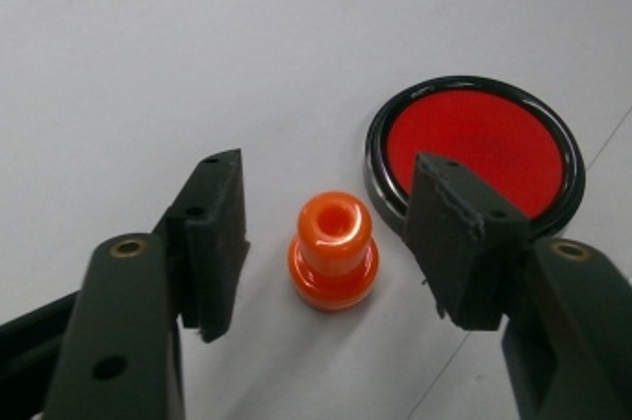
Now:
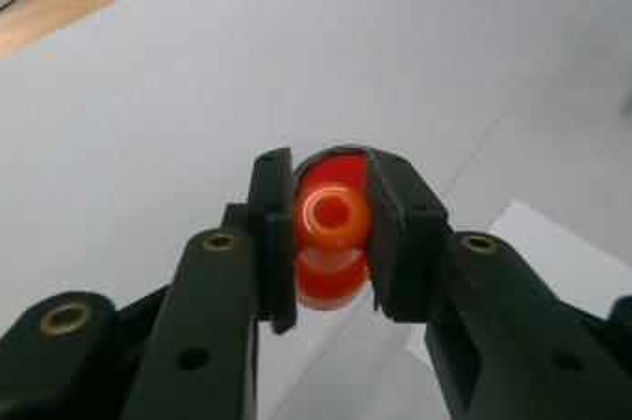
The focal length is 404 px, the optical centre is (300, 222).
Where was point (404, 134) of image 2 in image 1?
[533, 62]
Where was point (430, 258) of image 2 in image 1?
on the gripper
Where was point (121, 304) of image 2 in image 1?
hidden
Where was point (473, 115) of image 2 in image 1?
out of view
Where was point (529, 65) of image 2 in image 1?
out of view
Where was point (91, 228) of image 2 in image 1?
[90, 188]
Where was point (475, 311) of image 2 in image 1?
on the gripper
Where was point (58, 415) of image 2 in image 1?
on the gripper
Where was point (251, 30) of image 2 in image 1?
out of view
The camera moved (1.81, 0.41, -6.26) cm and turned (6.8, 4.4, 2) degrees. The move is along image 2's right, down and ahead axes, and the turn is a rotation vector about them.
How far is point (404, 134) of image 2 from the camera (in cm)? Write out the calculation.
Same point in image 1: (533, 62)
Lens distortion: small
Corrected for the turn = (533, 62) rotated by (-6.8, -4.4, -2) degrees = (481, 113)
Shift in x = 481 - 404 = 77 px
Pixels from centre = 481 - 300 = 181 px
Depth = (focal length * move right - pixels from centre * move ahead) / shift = (404 * 1.81 - 181 * (-6.26)) / 77 = (731.24 - (-1133.06)) / 77 = 1864.3 / 77 = 24.2 cm
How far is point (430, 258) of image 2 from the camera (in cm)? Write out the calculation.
Same point in image 1: it moves with the camera, so can't triangulate
Depth ~ 8.5 cm
